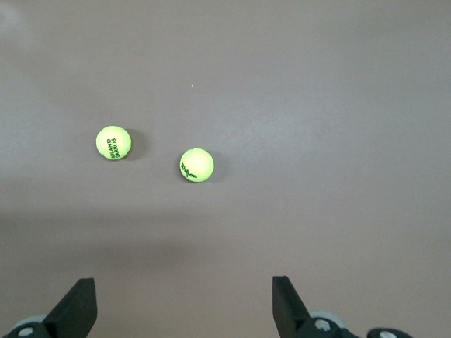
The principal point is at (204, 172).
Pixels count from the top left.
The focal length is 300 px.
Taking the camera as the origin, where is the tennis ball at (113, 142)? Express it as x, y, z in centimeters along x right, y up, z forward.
(-17.6, 5.9, 58.1)
